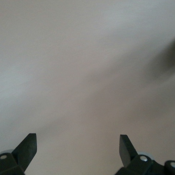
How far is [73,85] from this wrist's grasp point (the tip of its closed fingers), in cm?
25.9

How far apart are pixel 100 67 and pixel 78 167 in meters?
0.341

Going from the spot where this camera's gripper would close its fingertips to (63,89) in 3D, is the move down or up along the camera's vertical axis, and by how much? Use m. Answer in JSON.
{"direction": "up", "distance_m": 0.058}

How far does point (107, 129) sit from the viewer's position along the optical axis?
450mm

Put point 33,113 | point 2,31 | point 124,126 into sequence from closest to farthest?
1. point 2,31
2. point 33,113
3. point 124,126

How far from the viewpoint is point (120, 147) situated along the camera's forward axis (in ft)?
0.487

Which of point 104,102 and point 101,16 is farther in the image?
point 104,102

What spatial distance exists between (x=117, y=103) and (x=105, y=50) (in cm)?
16.4

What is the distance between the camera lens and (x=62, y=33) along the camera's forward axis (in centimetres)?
38.0

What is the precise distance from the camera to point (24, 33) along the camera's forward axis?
371 millimetres

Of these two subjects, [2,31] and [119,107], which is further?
[119,107]

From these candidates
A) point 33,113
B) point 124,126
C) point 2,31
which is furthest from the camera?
point 124,126

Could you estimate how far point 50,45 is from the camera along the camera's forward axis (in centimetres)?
38.3

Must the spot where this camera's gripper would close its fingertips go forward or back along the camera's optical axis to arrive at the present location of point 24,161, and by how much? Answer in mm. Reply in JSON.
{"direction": "back", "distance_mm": 42}

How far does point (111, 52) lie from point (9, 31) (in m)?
0.277

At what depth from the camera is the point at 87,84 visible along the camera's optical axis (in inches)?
16.32

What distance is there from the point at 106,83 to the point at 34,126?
25.3 centimetres

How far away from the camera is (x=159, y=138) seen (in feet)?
1.563

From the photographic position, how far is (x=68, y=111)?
0.425 m

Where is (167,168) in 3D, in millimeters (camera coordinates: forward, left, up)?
(95, -54, -56)

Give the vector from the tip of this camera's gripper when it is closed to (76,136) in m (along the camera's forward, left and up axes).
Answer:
(0.281, 0.024, -0.091)

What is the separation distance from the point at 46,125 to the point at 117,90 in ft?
0.792

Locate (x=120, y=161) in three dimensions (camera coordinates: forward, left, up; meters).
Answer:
(0.480, -0.115, -0.255)

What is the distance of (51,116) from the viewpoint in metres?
0.423

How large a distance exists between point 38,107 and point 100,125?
196mm

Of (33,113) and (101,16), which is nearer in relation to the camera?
(101,16)

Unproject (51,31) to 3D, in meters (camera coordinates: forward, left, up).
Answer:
(0.376, 0.097, 0.149)
